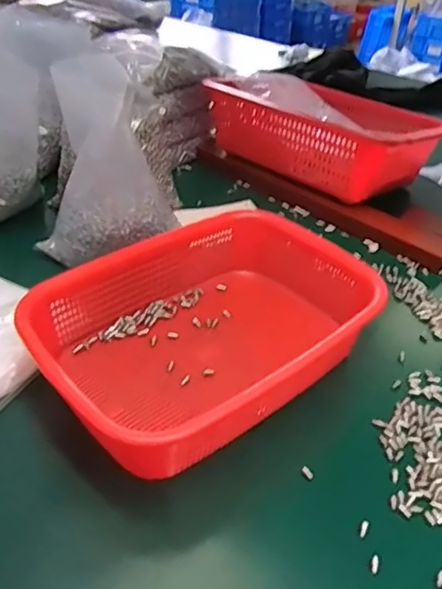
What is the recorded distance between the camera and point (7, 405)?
462 mm

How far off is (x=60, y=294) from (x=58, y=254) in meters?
0.126

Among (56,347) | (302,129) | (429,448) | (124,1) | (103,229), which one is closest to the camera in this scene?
(429,448)

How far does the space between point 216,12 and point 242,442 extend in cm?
227.3

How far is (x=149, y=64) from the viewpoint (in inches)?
25.68

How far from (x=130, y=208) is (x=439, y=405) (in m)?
0.346

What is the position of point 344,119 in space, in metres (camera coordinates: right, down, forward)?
(0.180, -0.255, 0.792)

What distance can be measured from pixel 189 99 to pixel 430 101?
0.549 meters

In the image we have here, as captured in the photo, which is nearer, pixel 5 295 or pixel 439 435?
pixel 439 435

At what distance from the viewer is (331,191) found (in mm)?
697

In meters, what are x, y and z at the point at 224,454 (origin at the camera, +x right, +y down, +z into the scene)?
(0.003, 0.127, 0.444)

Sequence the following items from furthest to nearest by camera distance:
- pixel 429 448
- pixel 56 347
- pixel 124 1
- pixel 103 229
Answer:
pixel 124 1, pixel 103 229, pixel 56 347, pixel 429 448

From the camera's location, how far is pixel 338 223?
69.2 cm

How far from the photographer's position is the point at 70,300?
506 millimetres

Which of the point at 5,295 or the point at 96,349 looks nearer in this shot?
the point at 96,349

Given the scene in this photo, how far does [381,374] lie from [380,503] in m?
0.125

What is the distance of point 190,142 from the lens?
79.9 centimetres

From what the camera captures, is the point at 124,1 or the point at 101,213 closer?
the point at 101,213

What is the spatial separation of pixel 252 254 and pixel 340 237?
0.134 meters

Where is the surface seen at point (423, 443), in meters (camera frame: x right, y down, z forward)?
(0.160, 0.117, 0.438)

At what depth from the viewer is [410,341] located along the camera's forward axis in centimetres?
53.0

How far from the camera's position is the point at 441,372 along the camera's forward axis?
19.80 inches

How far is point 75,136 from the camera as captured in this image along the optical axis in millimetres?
593
